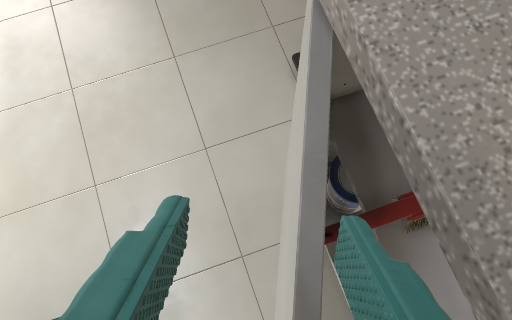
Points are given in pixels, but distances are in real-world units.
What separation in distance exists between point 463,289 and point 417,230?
0.36 metres

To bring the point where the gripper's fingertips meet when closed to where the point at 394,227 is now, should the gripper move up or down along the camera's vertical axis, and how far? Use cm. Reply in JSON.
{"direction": "down", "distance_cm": 6.1}

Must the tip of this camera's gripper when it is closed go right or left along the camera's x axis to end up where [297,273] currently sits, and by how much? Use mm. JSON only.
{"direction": "right", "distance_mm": 23}

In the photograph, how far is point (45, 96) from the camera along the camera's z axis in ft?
4.17

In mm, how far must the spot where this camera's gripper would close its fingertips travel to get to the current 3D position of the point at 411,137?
124

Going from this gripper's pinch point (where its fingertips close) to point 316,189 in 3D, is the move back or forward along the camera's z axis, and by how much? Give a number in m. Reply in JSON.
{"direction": "forward", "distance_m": 0.102}

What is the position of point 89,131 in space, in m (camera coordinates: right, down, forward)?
(-0.450, -0.077, 1.232)

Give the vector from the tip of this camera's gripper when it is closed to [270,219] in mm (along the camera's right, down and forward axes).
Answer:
(33, 117, 934)

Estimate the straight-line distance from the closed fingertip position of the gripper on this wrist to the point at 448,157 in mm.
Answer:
131

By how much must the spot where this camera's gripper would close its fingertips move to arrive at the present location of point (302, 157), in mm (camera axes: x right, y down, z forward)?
(29, -34, 111)

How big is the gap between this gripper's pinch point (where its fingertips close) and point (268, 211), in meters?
0.95

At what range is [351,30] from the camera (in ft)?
1.02

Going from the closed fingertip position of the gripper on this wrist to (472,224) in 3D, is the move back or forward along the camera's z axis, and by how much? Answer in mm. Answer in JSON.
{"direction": "forward", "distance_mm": 49}

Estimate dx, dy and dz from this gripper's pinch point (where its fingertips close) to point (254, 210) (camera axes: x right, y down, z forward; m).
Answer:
(-0.007, 0.095, 0.943)

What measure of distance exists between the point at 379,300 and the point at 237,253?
1.00m

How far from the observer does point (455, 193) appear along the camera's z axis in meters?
0.26

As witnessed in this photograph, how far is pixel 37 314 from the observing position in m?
1.07

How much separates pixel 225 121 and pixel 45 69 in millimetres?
545

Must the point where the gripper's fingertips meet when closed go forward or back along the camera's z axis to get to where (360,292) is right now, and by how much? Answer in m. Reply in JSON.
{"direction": "back", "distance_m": 0.046}

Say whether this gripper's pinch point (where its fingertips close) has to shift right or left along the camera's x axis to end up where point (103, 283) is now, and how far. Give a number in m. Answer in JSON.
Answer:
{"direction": "left", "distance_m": 0.044}
